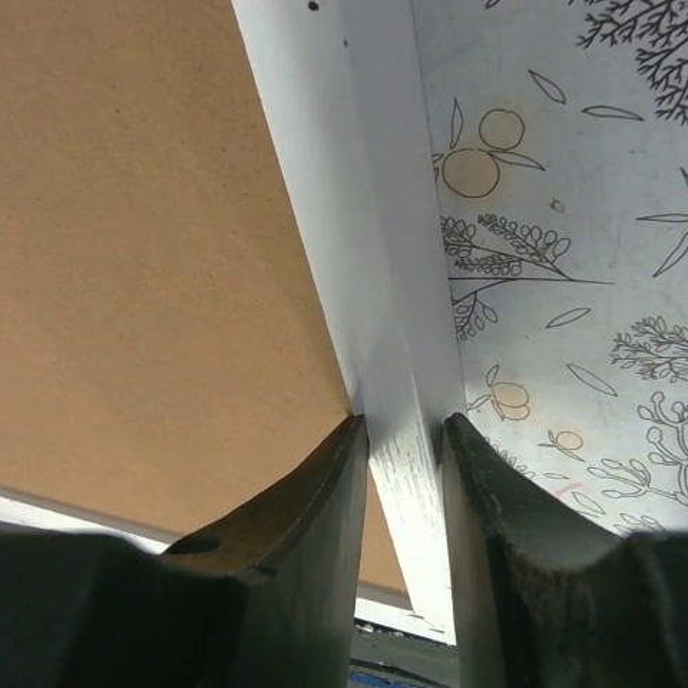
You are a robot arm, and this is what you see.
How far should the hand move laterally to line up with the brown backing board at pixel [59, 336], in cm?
Around 10.6 centimeters left.

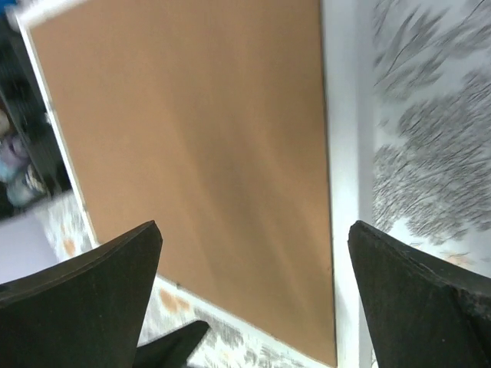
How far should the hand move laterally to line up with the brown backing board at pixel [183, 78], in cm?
Around 5.6 centimeters left.

